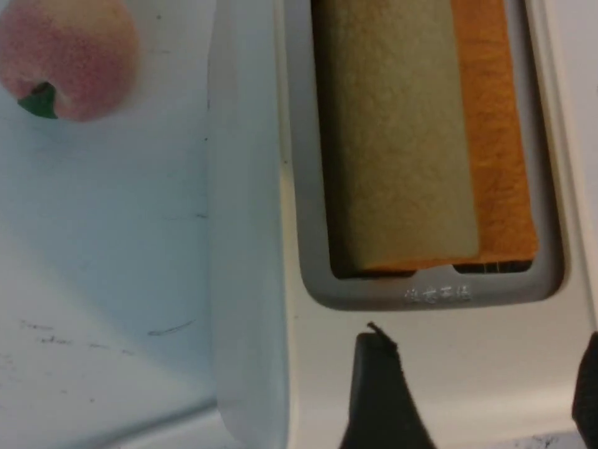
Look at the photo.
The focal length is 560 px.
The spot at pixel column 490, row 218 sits 0.160 metres from the camera.
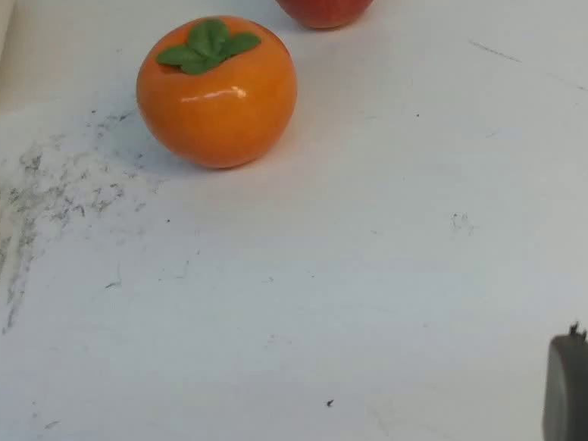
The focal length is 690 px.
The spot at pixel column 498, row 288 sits 0.279 metres from the camera.
